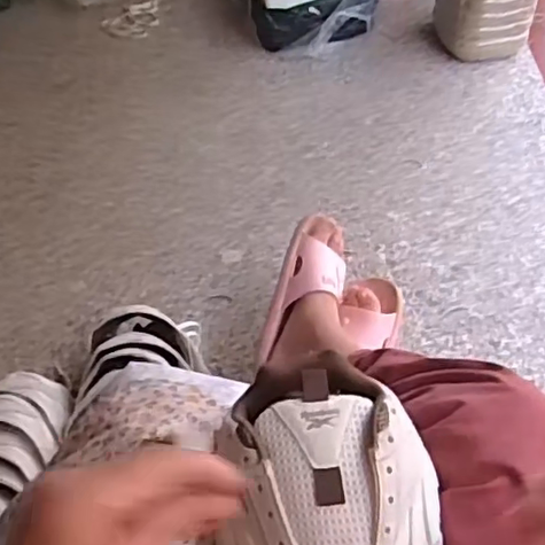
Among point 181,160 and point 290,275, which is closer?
point 290,275

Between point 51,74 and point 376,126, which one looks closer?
point 376,126

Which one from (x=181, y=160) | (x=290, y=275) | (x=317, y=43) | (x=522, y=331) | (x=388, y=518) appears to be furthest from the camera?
(x=317, y=43)

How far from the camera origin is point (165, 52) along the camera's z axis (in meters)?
1.473

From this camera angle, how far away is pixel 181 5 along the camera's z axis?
1.592 m

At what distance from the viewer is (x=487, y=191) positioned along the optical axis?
1124 millimetres

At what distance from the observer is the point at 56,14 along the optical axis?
1.591 m

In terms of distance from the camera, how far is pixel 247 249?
42.74 inches

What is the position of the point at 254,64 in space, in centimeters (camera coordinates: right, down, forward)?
(-4.0, -44.8, 141.3)

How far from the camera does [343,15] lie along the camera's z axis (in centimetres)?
139.6

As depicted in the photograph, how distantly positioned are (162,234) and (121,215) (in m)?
0.090

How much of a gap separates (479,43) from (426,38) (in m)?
0.132

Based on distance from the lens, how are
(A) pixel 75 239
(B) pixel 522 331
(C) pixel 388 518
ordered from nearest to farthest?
(C) pixel 388 518 < (B) pixel 522 331 < (A) pixel 75 239

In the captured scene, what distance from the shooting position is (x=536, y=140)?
1.199 meters

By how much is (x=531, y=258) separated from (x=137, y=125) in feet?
2.561

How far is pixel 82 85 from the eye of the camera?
1.413 meters

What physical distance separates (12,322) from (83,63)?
2.299ft

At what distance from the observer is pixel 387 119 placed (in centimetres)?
126.3

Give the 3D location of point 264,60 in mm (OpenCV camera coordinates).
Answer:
(-18, -462, 1422)

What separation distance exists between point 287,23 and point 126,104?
0.384m

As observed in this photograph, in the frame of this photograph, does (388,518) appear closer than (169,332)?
Yes

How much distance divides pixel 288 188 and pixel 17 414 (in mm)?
589

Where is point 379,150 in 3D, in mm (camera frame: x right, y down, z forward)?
(196, -224, 1205)
